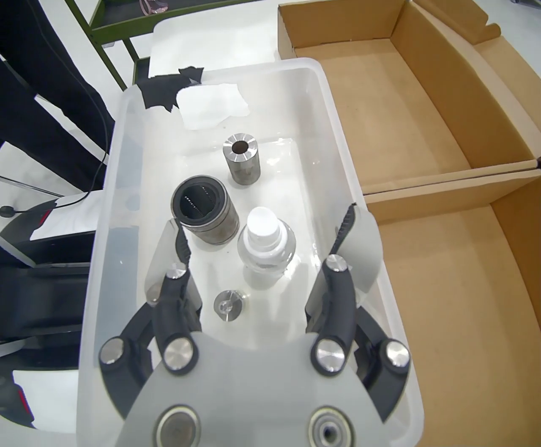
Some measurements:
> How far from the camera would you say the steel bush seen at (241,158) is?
Maybe 212mm.
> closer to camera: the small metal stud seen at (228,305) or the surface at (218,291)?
The small metal stud seen at (228,305), it seems.
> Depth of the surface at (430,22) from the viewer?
248mm or so.
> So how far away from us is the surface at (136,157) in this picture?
It's roughly 198mm from the lens.
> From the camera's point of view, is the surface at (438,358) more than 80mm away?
Yes
